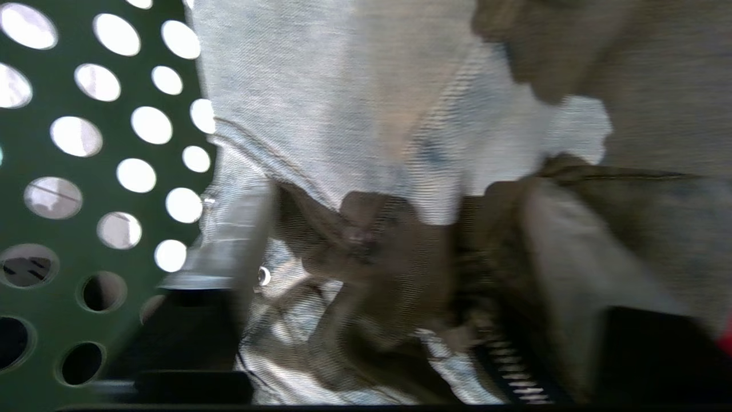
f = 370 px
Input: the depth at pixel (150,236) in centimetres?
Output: 17.6 centimeters
